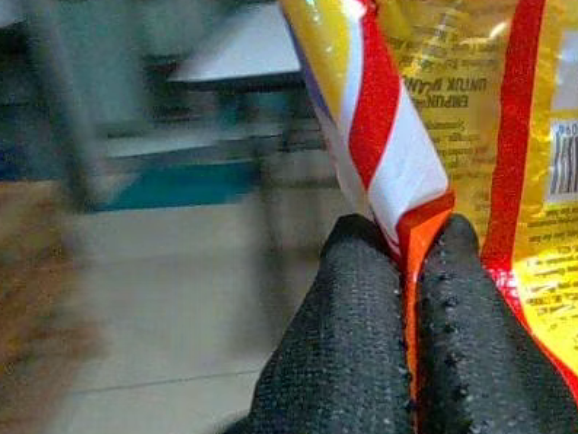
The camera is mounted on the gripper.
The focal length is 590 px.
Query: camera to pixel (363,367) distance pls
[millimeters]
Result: 60 millimeters
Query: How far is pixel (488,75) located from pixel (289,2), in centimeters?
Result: 5.1 centimeters
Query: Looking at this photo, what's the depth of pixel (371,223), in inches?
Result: 3.4 inches
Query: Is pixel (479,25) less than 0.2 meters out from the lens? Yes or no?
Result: yes
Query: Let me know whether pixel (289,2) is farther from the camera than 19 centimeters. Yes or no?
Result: no
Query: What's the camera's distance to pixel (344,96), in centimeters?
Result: 8.2 centimeters
